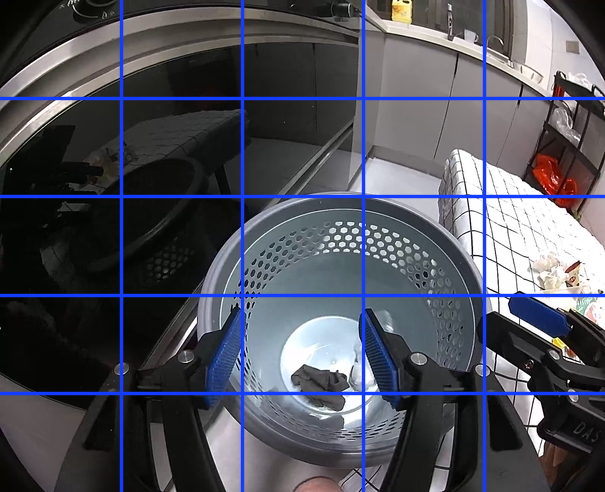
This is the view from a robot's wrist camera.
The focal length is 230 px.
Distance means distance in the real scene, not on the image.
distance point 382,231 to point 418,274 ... 7.3 cm
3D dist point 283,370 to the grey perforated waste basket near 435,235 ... 32.1 cm
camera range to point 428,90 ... 78.1 cm
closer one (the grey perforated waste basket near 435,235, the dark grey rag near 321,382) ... the grey perforated waste basket
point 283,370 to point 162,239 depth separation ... 15.6 cm
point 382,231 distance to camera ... 27.2 cm
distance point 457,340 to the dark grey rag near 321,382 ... 22.0 cm
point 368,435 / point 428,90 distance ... 125.0 cm
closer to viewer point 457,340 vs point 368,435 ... point 368,435
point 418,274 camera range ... 26.6 cm
